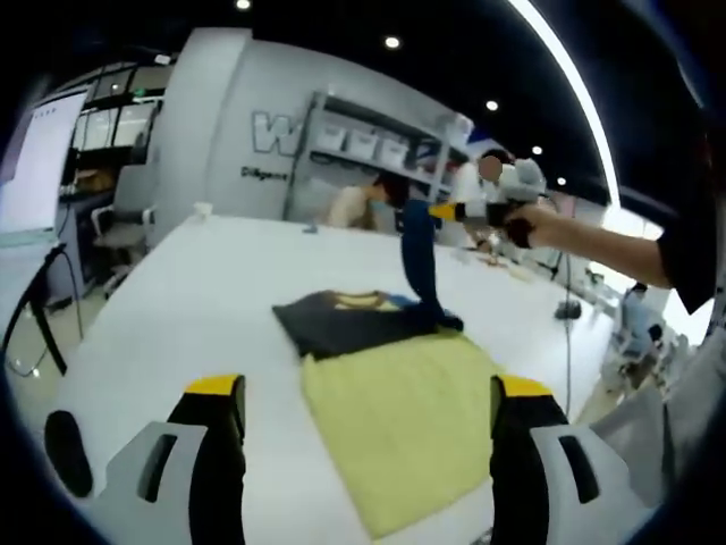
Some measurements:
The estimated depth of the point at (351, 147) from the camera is 211.7cm.
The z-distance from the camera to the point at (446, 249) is 149.1cm.
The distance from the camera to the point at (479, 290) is 85.0cm.
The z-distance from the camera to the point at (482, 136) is 327.8cm.
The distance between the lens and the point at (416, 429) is 24.1cm.
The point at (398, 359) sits 36.6cm from the camera.
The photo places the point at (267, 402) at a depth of 23.0cm.
